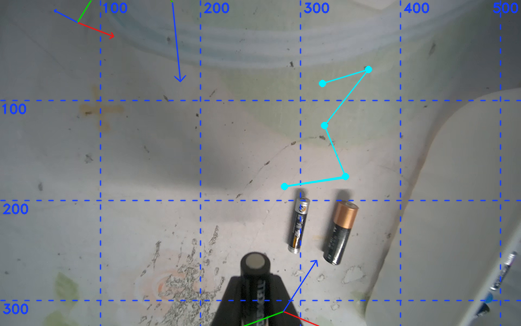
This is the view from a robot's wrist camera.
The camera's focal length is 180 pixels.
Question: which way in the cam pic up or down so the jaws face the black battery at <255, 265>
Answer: up

